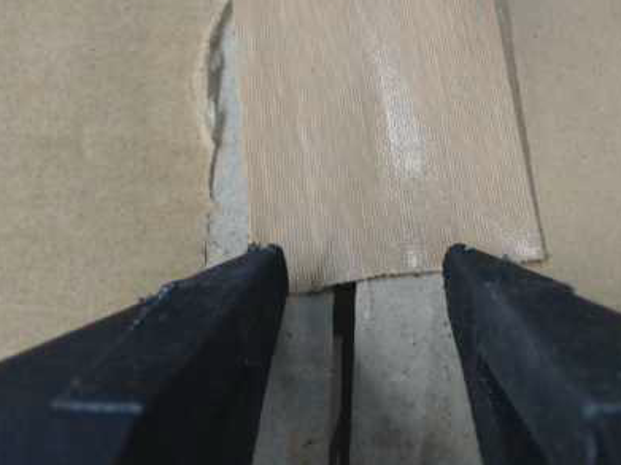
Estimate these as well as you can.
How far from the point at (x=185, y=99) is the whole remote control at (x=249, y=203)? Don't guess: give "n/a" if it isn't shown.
n/a

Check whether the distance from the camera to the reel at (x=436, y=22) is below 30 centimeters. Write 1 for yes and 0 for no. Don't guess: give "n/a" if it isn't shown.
n/a

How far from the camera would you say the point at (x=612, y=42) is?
18.3 centimeters.

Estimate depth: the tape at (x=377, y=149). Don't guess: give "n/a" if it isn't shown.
16.8 centimeters.

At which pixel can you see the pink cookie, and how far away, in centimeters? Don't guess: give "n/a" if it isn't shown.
n/a

